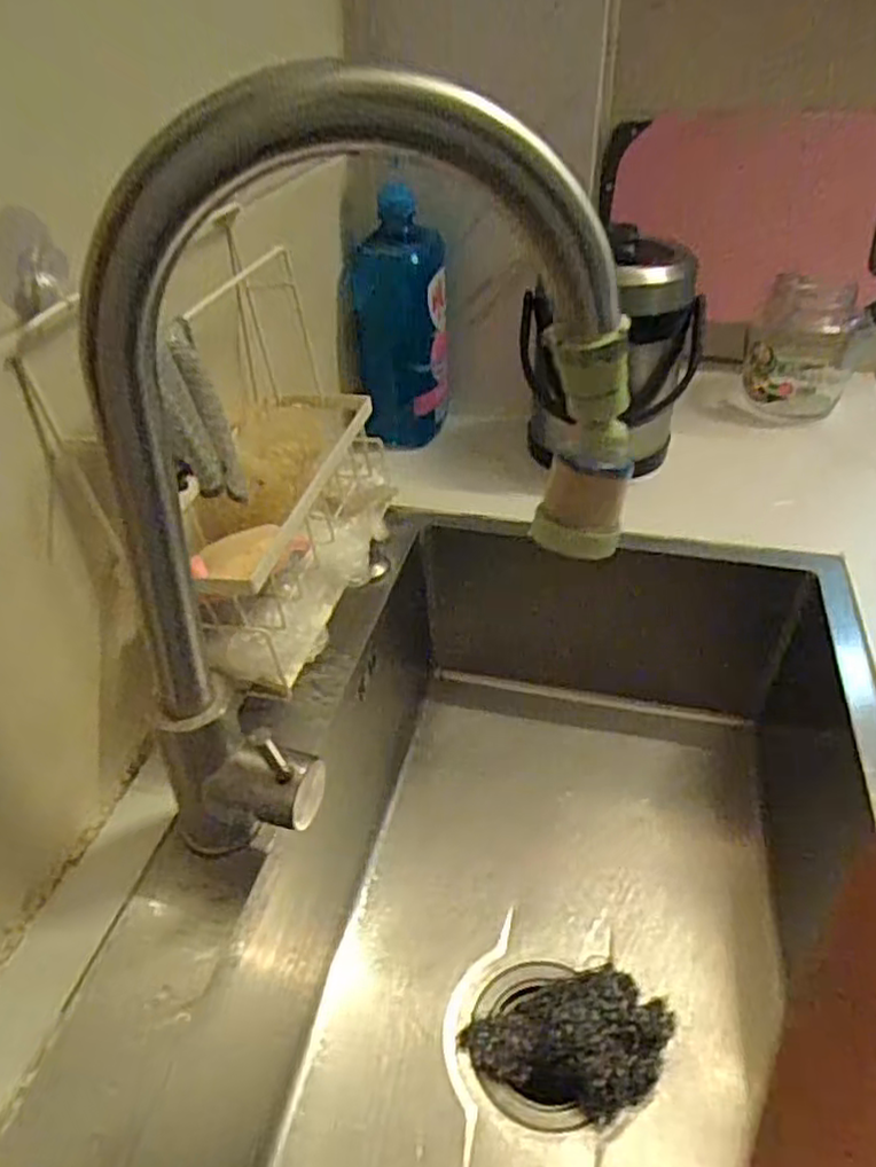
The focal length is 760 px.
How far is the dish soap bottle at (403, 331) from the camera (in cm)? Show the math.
Edges: (396, 181), (396, 449)
True size ≈ 27.7 cm
Apparent size = 449 - 181 = 268 px
Depth = focal length * true size / apparent size = 760 * 27.7 / 268 = 78.6 cm
